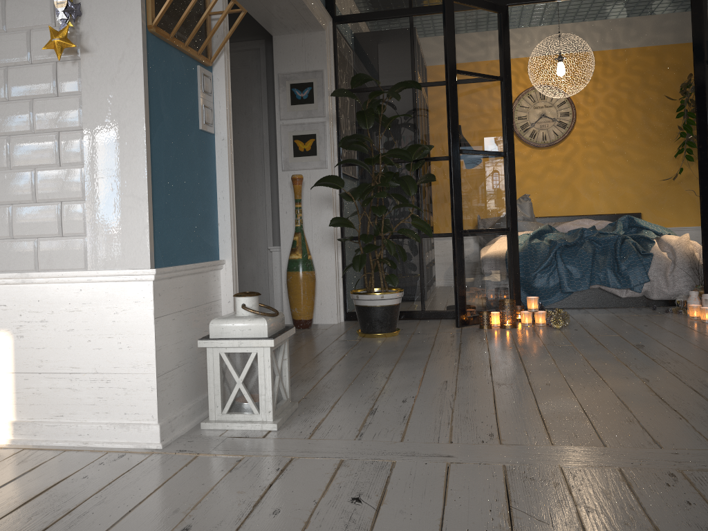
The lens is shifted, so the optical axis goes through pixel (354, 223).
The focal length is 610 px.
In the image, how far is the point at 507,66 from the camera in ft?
14.8

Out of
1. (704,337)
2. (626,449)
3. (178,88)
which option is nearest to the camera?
(626,449)

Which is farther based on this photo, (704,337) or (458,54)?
(458,54)

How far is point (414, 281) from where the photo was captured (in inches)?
184

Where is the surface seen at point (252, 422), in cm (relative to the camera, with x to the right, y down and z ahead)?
(-36, 71, 218)

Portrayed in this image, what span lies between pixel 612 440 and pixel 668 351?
152cm

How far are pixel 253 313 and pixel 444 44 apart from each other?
2649 mm

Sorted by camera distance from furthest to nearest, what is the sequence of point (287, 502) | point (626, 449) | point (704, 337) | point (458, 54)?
1. point (458, 54)
2. point (704, 337)
3. point (626, 449)
4. point (287, 502)

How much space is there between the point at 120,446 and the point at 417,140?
3.22 meters

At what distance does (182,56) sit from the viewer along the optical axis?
2.33 metres

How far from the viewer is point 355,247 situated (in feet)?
15.6

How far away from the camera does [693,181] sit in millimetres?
6742

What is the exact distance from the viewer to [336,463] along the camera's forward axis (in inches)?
72.1

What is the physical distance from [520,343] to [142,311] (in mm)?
2278

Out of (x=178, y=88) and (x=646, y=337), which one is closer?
(x=178, y=88)

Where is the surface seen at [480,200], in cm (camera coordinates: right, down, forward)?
(90, -17, 432)

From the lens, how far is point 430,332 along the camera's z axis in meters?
4.10

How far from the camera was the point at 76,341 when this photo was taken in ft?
6.89

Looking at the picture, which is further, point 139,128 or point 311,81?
point 311,81

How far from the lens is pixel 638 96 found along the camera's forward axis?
22.5 ft

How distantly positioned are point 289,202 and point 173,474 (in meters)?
3.04

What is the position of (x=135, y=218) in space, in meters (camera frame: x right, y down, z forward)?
(-0.72, -0.02, 2.03)

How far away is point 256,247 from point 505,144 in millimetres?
2177
